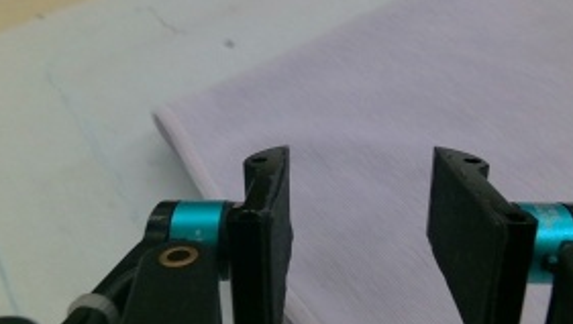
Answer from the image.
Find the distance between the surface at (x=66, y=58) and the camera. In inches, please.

The depth is 10.2 inches.

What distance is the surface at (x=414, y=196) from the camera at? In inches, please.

The camera is 7.6 inches from the surface at (x=414, y=196).

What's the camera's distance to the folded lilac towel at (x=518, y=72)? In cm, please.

It's roughly 23.6 centimetres from the lens.

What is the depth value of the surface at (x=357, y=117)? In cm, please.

22.2 centimetres or so.

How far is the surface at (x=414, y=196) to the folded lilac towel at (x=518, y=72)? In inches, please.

My estimate is 4.2 inches.

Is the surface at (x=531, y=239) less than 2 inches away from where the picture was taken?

No.

